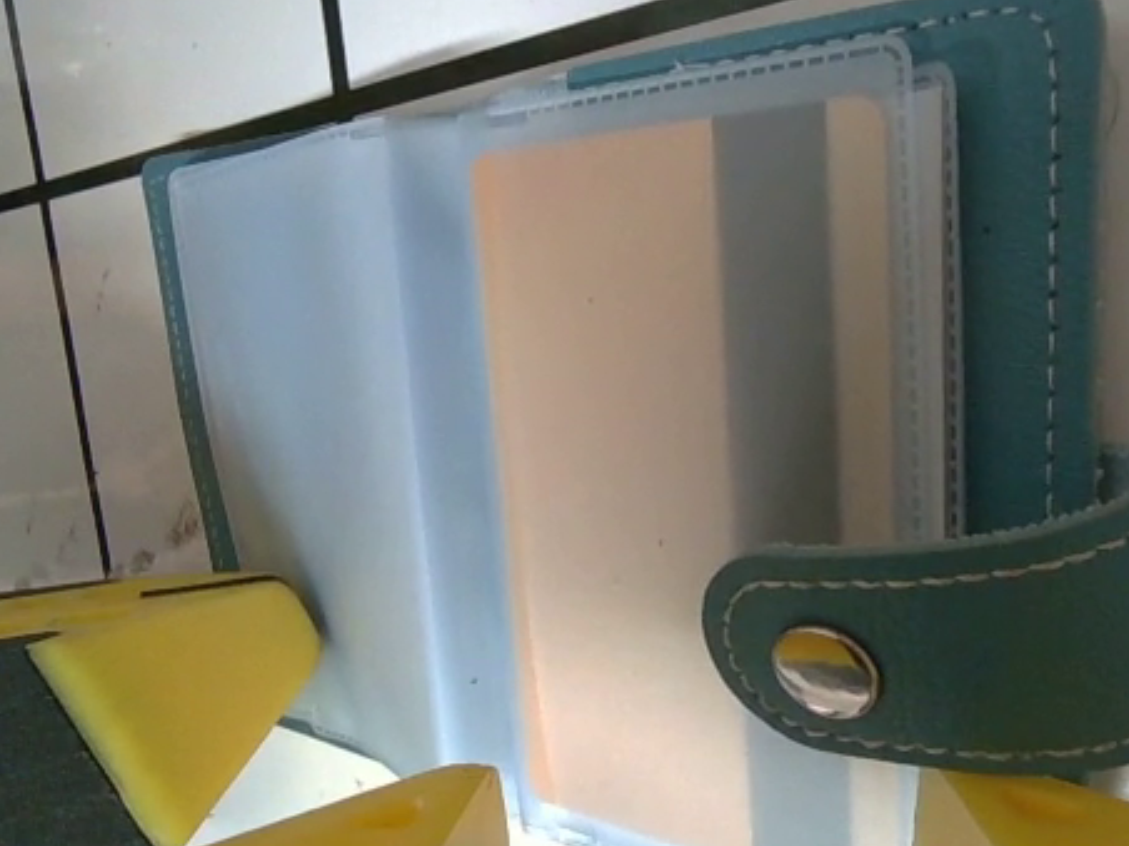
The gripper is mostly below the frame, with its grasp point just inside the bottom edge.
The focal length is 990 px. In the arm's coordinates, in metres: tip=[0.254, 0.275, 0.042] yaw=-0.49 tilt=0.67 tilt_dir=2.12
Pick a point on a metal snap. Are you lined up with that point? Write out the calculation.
Metal snap: at (828, 672)
Going straight down, the gripper lands at: (788, 753)
Error right in the picture ≈ 0.012 m
Error up in the picture ≈ 0.016 m
Picture right, in the arm's axes = (cos(yaw), sin(yaw)) = (cos(-0.49), sin(-0.49)) = (0.882, -0.471)
Picture up, in the arm's axes = (-sin(yaw), cos(yaw)) = (0.471, 0.882)
Move = error right × picture right + error up × picture up = 0.012 × (0.882, -0.471) + 0.016 × (0.471, 0.882) = (0.018, 0.008) m
New position = tip + move = (0.254, 0.275) + (0.018, 0.008) = (0.272, 0.283) m
Length of the move = √(0.018² + 0.008²) = 0.01970 m
Lined up (within 0.02 m)? 0.01970 < 0.02, so yes
